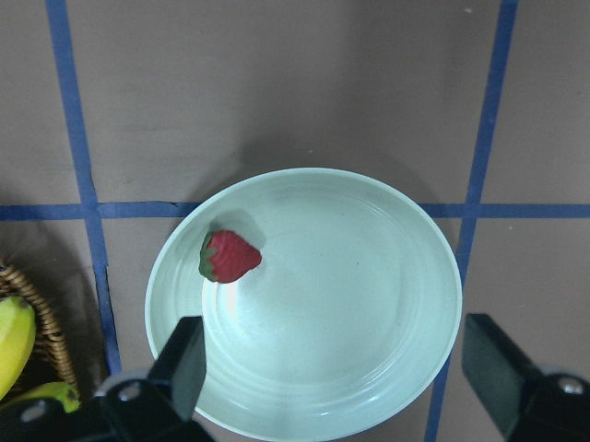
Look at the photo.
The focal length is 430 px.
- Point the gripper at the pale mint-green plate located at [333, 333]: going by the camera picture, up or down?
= down
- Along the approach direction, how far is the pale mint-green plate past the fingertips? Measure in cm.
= 12.6
